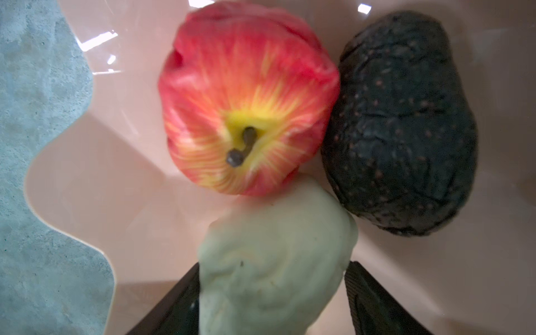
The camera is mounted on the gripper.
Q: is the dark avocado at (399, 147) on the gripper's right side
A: Yes
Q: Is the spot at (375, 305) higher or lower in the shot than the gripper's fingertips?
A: Lower
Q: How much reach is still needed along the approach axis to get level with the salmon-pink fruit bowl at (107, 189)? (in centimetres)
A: 2.6
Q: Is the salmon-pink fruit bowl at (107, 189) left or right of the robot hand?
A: left
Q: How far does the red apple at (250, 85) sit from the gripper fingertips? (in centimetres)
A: 8.3
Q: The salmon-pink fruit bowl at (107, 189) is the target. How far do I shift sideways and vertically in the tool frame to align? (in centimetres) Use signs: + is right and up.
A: [-9.1, 3.0]
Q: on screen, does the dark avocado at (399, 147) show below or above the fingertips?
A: Above
